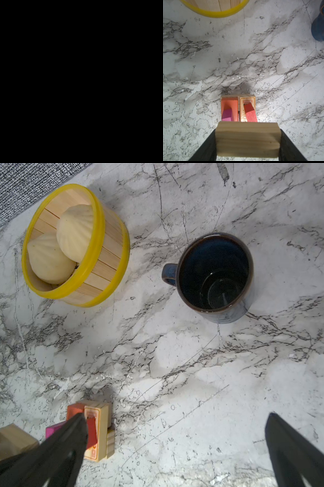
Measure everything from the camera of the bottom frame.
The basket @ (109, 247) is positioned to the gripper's left.
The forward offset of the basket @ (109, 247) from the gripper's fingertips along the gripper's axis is 21.0 centimetres.
